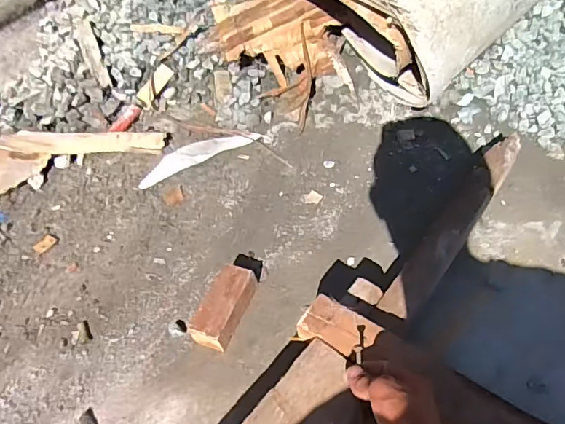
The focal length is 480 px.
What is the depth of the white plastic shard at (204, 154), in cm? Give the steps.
Edges: (137, 186), (262, 135)
Physical size ≈ 23.7 cm
Size in pixels = √((262 - 137)² + (186 - 135)²) = 135 px
Distance from the camera = focal length · physical size / size in pixels = 480 · 23.7 / 135 = 84.3 cm
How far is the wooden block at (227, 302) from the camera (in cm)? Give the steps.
Edges: (242, 267), (202, 345)
Physical size ≈ 11.7 cm
Size in pixels = √((242 - 202)² + (345 - 267)²) = 88 px
Distance from the camera = focal length · physical size / size in pixels = 480 · 11.7 / 88 = 63.8 cm
